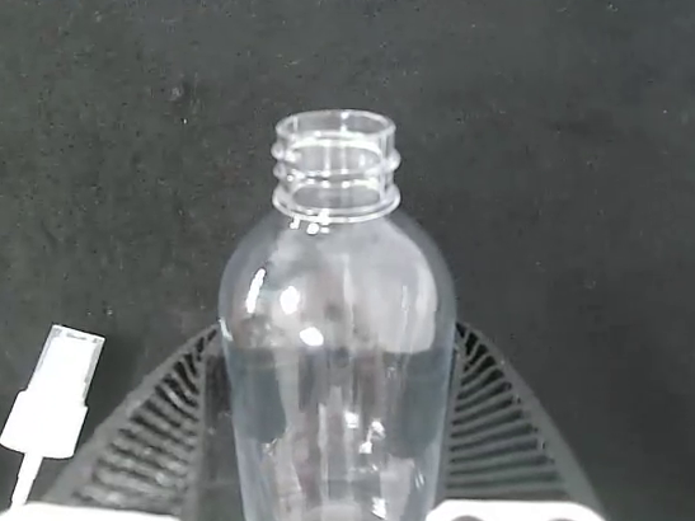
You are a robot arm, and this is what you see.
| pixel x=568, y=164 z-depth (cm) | 21.0 |
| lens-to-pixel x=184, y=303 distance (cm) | 20.5 |
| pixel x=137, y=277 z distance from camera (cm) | 20.8 |
